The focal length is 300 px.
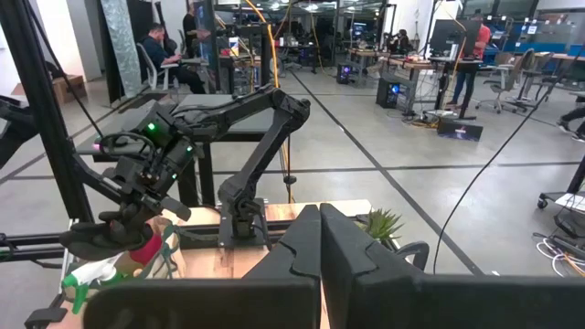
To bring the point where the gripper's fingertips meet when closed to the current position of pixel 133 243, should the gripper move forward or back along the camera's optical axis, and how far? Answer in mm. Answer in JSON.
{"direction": "forward", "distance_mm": 405}

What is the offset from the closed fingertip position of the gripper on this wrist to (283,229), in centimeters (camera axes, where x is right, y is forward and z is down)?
(-2.7, 69.6, 15.5)

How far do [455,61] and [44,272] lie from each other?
4.96 m

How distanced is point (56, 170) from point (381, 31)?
20.762 ft

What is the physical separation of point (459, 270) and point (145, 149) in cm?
203.6

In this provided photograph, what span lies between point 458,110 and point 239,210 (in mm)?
5057

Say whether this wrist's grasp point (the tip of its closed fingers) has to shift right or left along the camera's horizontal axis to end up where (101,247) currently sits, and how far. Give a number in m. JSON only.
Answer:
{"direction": "left", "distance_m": 0.319}

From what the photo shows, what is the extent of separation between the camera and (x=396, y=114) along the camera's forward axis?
198.15 inches

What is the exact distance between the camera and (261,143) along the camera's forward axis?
2.408 feet

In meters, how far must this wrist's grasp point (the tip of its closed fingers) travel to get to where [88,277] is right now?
0.49

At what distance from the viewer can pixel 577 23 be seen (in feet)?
16.52

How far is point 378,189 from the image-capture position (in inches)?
109.24

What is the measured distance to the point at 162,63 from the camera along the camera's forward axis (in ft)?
14.03

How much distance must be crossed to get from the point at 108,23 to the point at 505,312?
5700 mm

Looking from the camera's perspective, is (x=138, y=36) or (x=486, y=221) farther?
(x=138, y=36)

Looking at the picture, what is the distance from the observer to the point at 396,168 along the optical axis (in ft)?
10.45

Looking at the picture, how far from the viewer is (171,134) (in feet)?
1.77

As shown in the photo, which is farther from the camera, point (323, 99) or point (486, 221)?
point (323, 99)

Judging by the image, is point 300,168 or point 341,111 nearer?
point 300,168

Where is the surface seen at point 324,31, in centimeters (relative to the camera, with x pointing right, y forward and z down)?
(74.9, 647.8, -295.0)

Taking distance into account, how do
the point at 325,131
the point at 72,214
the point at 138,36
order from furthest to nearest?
the point at 138,36 > the point at 325,131 > the point at 72,214

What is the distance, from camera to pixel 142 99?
4600 mm

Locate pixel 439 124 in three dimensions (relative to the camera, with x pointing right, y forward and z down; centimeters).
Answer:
(212.0, 418.7, -58.5)

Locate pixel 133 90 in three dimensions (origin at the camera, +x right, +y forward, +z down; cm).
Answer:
(-258.9, 488.9, -126.0)

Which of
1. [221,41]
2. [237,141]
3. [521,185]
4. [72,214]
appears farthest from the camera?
[521,185]

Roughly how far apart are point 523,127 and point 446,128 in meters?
1.49

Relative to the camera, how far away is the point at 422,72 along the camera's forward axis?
5287mm
